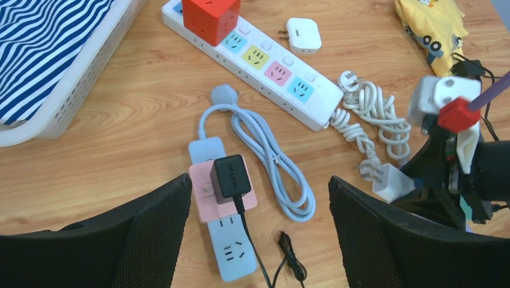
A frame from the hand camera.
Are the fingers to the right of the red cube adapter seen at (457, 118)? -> no
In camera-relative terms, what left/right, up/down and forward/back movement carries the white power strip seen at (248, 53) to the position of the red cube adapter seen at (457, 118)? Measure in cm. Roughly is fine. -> right 15, down 12 and back 21
